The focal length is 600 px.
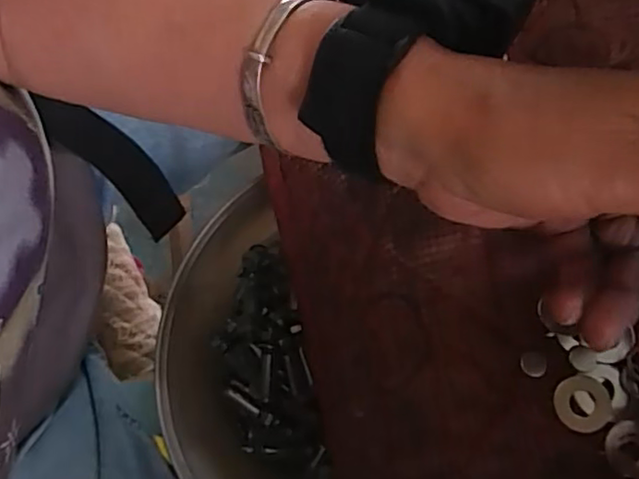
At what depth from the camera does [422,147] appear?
0.610 feet

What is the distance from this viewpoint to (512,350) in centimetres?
24.5

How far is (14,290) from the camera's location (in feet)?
0.809

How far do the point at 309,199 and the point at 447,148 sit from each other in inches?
6.06

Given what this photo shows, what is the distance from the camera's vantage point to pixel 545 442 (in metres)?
0.236

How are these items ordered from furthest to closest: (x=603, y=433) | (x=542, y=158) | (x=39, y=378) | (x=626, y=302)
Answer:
(x=39, y=378), (x=603, y=433), (x=626, y=302), (x=542, y=158)

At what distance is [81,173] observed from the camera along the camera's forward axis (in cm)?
35.4

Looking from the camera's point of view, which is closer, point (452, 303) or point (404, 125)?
point (404, 125)

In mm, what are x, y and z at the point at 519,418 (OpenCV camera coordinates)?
(81, 72, 239)

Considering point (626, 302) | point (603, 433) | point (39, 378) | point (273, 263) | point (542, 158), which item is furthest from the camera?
point (273, 263)

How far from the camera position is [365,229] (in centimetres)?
28.2

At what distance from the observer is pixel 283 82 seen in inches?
8.13

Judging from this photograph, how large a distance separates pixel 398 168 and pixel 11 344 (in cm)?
17.4

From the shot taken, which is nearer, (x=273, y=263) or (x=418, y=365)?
(x=418, y=365)

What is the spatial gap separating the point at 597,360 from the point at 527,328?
0.099 feet

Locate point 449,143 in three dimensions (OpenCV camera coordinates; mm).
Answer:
(40, -29, 178)

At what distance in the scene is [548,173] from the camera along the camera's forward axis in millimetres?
168

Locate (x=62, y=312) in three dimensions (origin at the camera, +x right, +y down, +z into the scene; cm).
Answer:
(-13.9, 3.9, 34.0)

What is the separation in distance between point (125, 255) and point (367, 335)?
0.303 metres

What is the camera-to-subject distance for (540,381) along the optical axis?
9.50 inches

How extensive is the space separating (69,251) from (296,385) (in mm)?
228

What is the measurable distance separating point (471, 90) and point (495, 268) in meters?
0.099

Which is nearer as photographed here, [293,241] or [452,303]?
[452,303]
